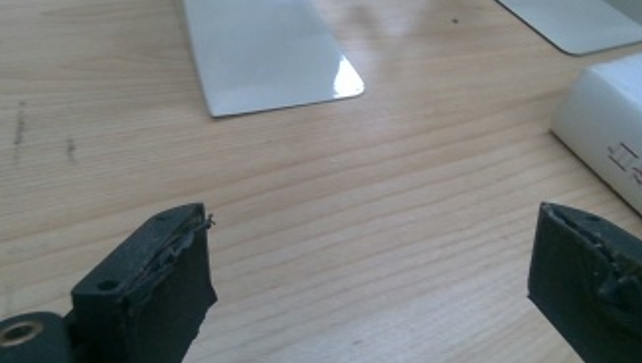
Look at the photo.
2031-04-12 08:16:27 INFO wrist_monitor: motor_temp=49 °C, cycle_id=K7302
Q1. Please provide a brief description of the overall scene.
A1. The photograph shows a light wood-grain surface with two flat, glossy grey pieces near the top and a white object bearing dark markings at the right. Two black gripper fingers extend into view from the lower left and lower right.

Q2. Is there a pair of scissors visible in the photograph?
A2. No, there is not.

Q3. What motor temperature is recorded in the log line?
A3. The recorded motor temperature is 49 °C.

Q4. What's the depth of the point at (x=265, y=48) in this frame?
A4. It's about 24.9cm away.

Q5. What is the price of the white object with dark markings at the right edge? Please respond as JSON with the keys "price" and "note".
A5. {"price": null, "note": "The price cannot be determined from the photograph."}

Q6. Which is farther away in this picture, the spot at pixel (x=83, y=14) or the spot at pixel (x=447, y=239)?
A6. I think the spot at pixel (x=83, y=14).

